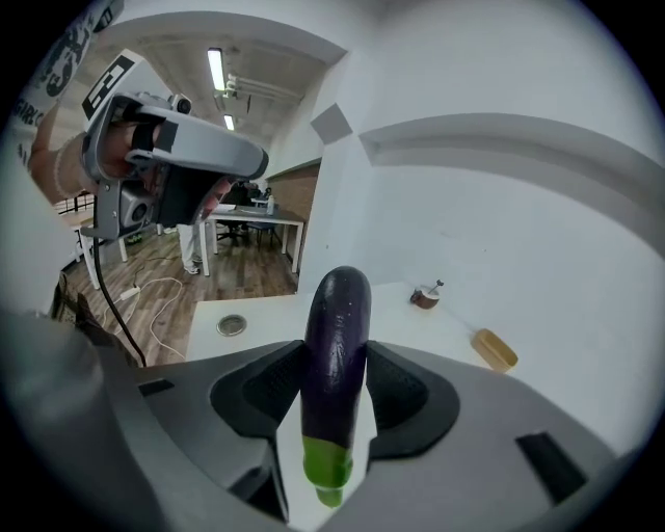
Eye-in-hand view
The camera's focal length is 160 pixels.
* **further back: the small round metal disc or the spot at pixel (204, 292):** The spot at pixel (204, 292).
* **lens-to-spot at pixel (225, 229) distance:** 120.0 inches.
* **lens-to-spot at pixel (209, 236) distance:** 110.8 inches.
